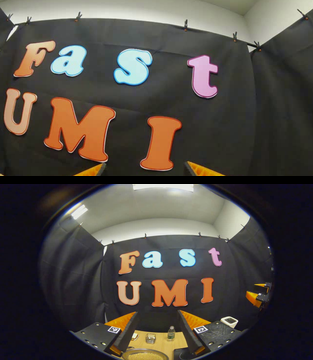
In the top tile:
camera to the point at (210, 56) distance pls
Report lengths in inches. about 29.0 inches
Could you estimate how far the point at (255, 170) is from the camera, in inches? about 20.5 inches
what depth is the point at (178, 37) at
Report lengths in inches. about 31.0 inches
